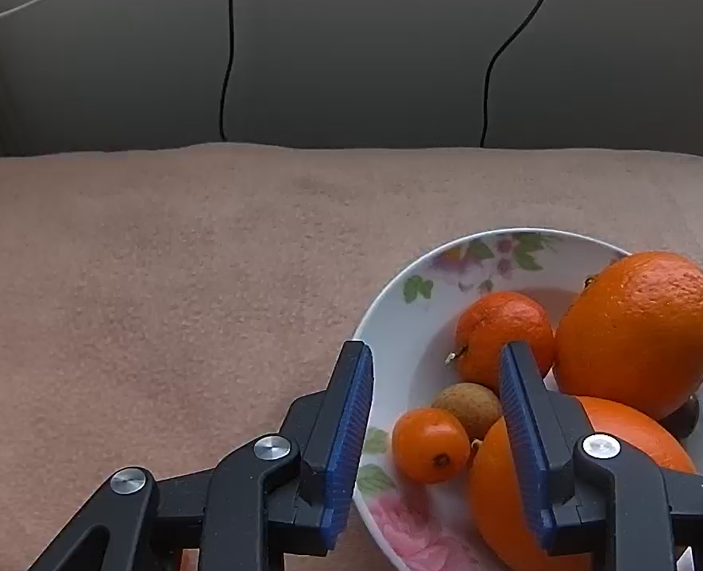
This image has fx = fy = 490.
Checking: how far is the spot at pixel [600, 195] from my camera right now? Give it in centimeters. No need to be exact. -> about 28 centimeters
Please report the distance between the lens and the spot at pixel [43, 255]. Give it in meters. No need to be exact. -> about 0.22 meters
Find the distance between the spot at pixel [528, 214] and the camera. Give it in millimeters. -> about 266 millimeters
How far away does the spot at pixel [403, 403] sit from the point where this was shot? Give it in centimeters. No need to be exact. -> about 17 centimeters
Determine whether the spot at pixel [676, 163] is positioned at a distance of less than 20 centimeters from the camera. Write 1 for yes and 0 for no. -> 0
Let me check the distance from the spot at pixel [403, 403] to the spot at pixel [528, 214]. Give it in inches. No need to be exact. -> about 6 inches
